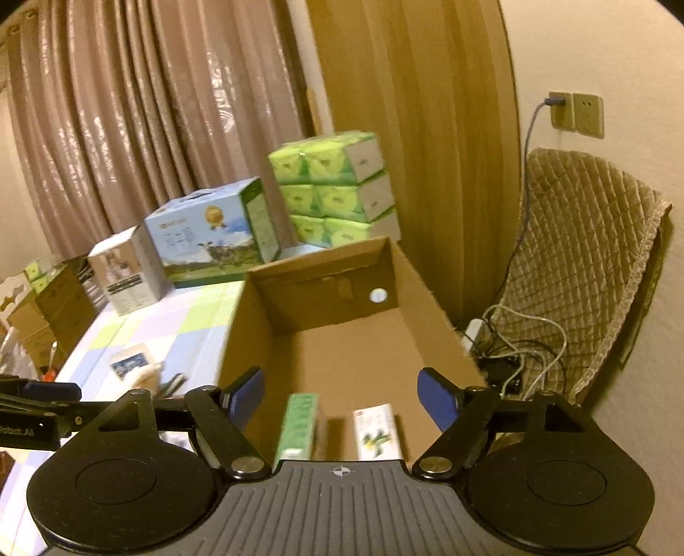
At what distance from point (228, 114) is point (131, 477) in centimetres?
157.4

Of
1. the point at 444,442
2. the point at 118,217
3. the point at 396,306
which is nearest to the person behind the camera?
the point at 444,442

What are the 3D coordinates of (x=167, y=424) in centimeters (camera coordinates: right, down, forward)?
(-4.8, 3.6, 7.6)

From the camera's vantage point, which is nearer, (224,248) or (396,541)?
(396,541)

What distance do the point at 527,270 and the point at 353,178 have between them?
1.706 feet

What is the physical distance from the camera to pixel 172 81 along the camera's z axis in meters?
1.131

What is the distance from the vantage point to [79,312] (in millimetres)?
1180

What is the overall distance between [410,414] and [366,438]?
0.072 metres

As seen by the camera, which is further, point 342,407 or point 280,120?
point 280,120

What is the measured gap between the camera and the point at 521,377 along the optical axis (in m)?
0.703

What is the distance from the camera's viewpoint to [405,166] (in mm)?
728

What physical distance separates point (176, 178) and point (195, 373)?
1.290 m

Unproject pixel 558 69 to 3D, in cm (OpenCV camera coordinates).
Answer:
(48.7, -50.6, 45.1)

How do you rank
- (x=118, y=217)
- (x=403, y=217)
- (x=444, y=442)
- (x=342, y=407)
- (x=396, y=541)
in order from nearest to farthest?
(x=396, y=541)
(x=444, y=442)
(x=342, y=407)
(x=403, y=217)
(x=118, y=217)

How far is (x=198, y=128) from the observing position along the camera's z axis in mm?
1302

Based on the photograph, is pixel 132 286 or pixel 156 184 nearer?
pixel 132 286

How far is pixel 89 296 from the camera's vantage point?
1.296 meters

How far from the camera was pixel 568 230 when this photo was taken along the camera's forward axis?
558 millimetres

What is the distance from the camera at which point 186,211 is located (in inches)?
24.94

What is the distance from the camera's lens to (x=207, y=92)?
120.8 cm

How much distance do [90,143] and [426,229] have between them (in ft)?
5.695

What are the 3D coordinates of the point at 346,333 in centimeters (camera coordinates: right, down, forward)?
(1.1, 5.7, 49.7)

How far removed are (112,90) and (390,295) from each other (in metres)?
1.703
